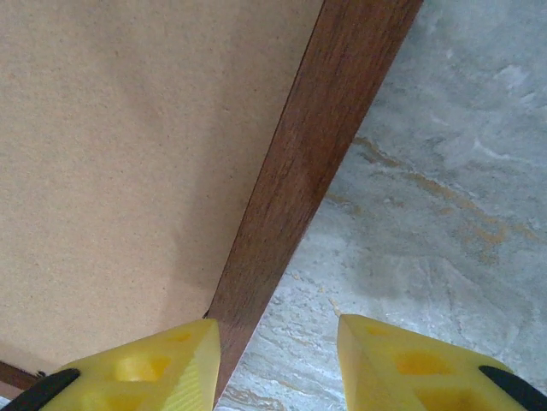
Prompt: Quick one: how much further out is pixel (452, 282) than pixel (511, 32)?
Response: 3.0 cm.

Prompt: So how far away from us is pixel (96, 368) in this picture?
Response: 6.5 cm.

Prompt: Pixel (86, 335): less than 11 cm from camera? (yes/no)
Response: No.

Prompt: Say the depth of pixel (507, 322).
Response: 9.7 cm.

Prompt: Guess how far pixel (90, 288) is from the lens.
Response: 12.5 cm.

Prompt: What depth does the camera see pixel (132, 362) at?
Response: 7.1 cm.

